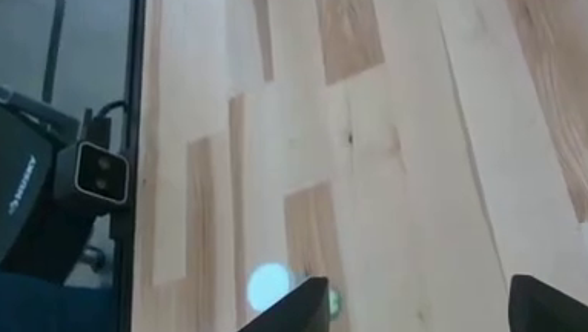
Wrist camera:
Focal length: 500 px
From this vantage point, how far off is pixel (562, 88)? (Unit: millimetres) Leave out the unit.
268

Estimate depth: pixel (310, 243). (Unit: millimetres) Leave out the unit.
323

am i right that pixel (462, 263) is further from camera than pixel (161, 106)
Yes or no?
No

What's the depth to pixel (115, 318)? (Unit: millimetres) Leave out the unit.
396

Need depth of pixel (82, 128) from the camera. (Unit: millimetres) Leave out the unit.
435

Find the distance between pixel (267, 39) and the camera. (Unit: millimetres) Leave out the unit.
421

